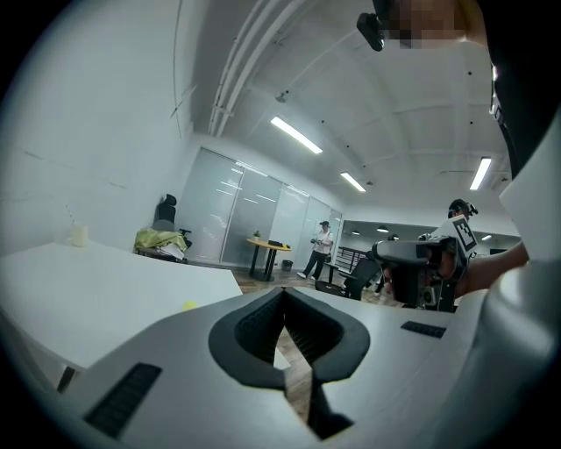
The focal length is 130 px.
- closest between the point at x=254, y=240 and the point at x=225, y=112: The point at x=225, y=112
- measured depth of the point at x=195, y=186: 2.18m
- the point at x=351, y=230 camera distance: 6.09m
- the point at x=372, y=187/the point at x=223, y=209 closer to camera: The point at x=223, y=209
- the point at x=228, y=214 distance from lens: 2.57m
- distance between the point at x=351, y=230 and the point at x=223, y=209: 5.88m
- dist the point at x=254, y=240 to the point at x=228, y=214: 0.77m
